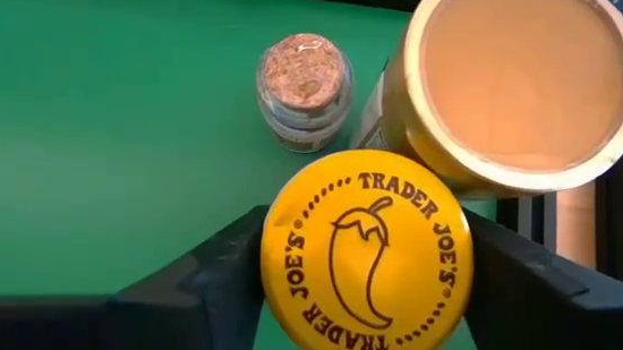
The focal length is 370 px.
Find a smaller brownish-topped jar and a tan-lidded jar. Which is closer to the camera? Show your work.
Smaller brownish-topped jar: pixel (305, 69), depth ≈ 13.9 cm
Tan-lidded jar: pixel (509, 95), depth ≈ 9.0 cm
Depths: 9.0 < 13.9
Closer: tan-lidded jar
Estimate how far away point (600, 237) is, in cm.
19.3
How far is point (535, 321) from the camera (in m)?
0.07
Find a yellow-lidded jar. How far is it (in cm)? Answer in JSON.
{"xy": [367, 242], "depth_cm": 8.0}
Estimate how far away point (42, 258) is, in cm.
18.2
